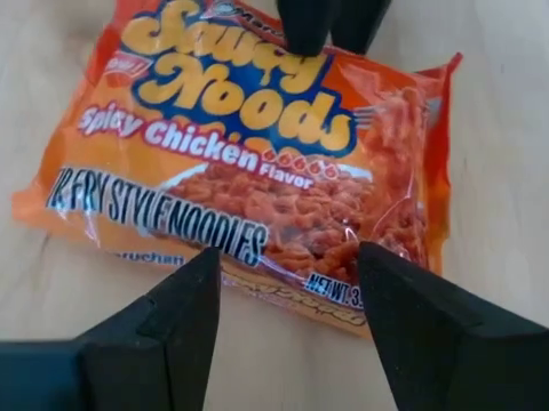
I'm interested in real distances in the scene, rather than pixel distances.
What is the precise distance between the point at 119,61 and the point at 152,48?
1.2cm

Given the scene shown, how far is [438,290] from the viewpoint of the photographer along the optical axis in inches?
3.02

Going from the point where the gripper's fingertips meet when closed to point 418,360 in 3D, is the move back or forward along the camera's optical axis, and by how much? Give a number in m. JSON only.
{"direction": "back", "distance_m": 0.033}

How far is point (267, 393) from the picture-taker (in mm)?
120

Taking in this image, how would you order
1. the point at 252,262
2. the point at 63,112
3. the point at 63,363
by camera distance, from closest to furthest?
the point at 63,363
the point at 252,262
the point at 63,112

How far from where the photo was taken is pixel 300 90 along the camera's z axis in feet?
0.407

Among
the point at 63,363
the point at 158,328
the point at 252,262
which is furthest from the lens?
the point at 252,262

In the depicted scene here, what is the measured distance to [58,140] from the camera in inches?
4.62

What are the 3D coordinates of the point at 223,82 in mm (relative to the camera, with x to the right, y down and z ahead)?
(-17, -41, 123)

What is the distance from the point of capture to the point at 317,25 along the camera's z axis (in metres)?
0.122

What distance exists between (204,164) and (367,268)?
0.185ft

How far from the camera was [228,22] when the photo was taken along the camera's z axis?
12.9cm

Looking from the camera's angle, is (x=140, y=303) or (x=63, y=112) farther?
(x=63, y=112)

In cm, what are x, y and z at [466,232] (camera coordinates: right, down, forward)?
(7.6, 1.1, 15.3)

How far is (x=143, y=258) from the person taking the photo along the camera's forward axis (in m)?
0.118

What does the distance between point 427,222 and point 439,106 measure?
0.044m

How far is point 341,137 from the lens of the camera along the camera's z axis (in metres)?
0.120

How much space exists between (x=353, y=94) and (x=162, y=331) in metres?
0.098

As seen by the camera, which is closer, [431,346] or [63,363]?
[63,363]

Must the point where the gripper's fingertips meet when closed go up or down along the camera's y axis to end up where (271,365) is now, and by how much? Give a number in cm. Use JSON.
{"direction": "down", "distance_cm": 3.4}

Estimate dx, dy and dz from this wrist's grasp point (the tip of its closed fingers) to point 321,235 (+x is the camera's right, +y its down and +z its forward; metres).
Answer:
(0.011, -0.010, 0.001)

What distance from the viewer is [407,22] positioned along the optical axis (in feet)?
0.631

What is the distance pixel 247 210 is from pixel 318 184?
0.023 metres

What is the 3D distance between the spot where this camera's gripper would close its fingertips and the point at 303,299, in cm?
1.3

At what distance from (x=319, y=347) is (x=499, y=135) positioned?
0.126 m

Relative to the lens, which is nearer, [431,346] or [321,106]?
[431,346]

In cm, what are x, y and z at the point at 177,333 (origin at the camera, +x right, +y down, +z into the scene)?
(-1.7, 2.2, 6.3)
